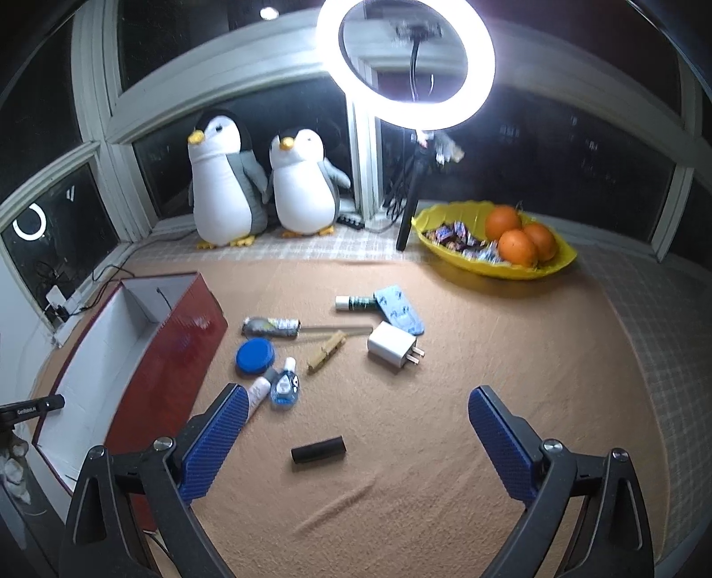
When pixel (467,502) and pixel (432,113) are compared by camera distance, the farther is pixel (432,113).
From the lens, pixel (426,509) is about 19.7 centimetres away.
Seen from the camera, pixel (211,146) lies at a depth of 40.5 centimetres.
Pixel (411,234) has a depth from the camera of 50.7 centimetres.
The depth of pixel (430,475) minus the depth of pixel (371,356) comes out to -10.3 centimetres.
